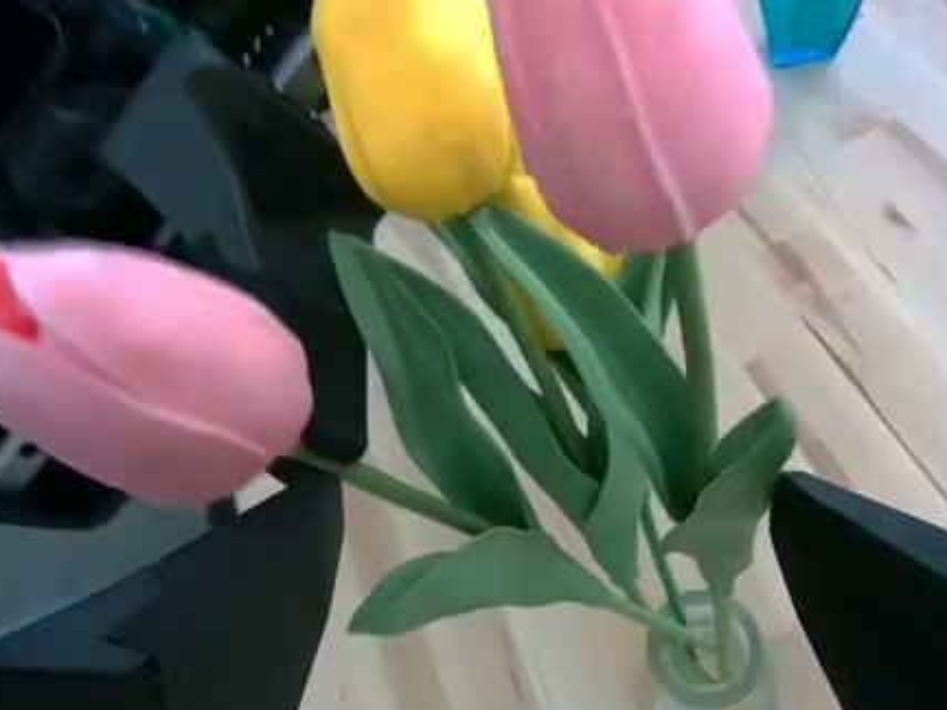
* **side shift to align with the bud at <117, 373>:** left 5.8 centimeters
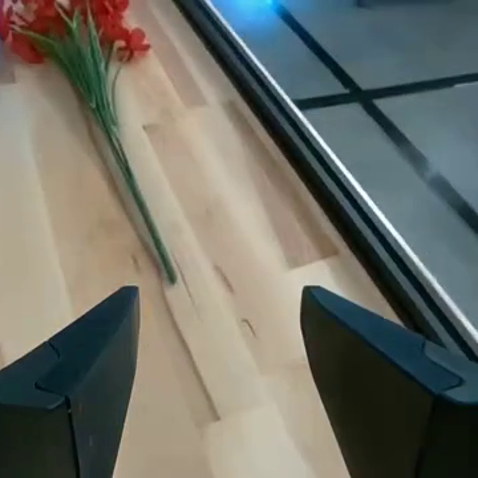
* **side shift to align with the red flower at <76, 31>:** left 11.2 centimeters
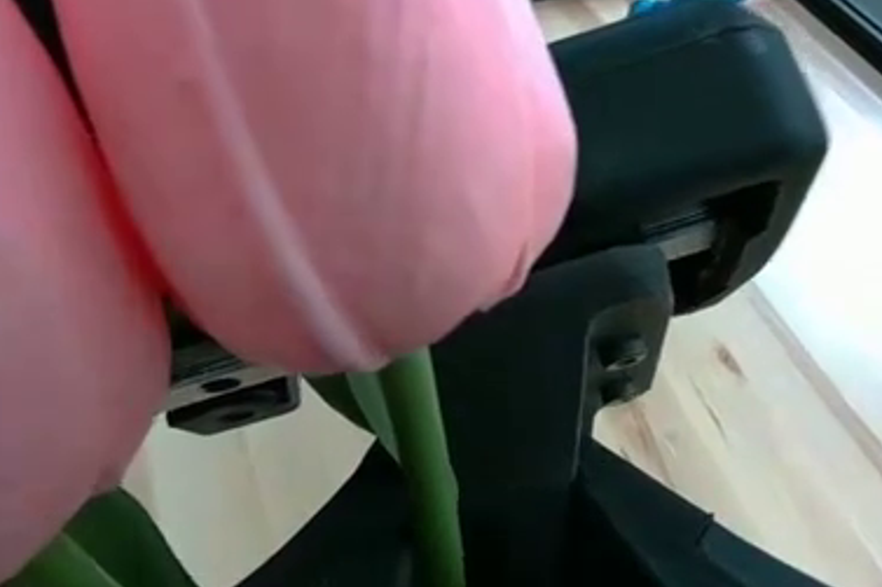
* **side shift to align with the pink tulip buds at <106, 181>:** left 3.9 centimeters
